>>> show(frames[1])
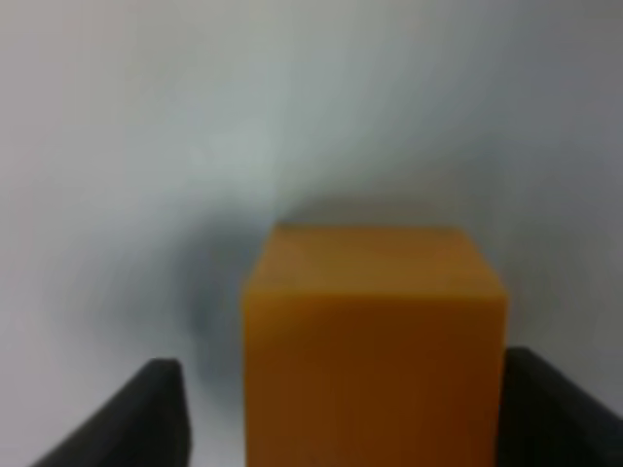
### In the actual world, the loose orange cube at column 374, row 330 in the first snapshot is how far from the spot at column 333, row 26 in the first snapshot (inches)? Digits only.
2.6

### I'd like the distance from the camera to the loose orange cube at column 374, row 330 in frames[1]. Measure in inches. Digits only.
3.8

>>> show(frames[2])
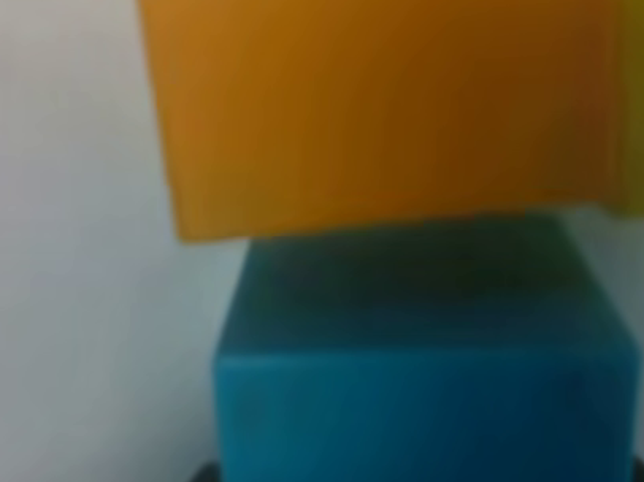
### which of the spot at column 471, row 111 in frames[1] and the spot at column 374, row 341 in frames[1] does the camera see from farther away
spot at column 471, row 111 in frames[1]

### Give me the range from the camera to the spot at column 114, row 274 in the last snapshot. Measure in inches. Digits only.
4.8

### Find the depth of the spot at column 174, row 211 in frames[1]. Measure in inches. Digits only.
5.3

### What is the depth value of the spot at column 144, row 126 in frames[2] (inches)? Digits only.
4.6

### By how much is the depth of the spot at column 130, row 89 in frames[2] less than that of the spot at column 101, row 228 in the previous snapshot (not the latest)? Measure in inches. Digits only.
0.8

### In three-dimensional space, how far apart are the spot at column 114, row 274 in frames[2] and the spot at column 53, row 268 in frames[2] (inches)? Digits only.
0.3

